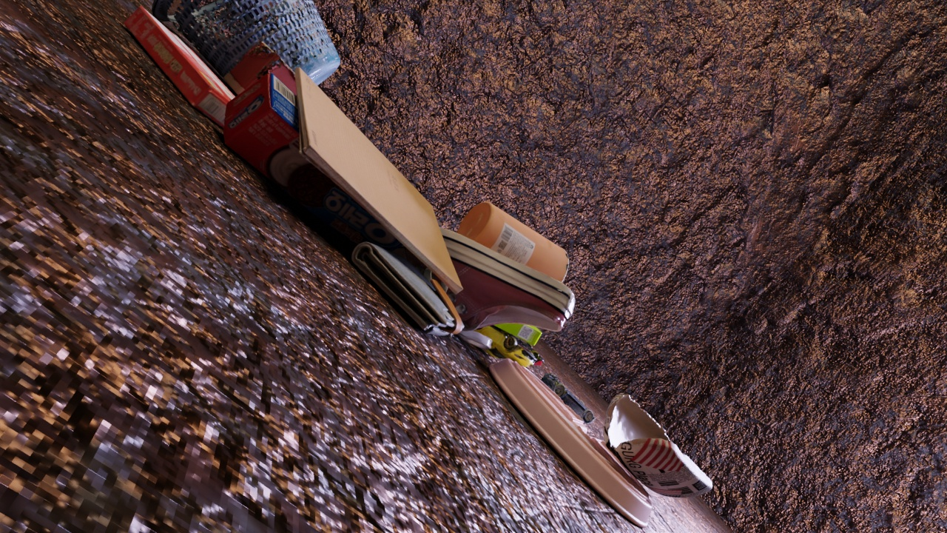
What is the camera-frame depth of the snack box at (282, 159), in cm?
63.6
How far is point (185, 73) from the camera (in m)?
0.64
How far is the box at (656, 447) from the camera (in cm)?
71.7
